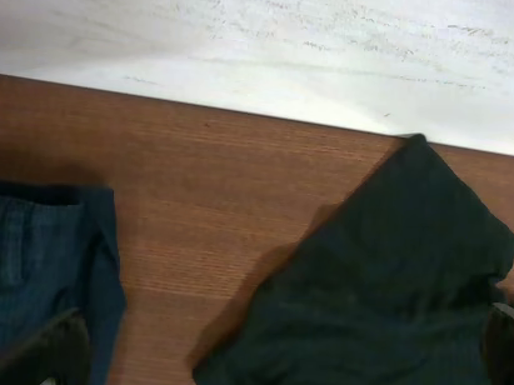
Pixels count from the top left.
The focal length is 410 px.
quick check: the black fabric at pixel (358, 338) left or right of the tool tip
Hmm, right.
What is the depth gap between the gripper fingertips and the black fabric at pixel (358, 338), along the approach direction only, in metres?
Roughly 0.153 m.
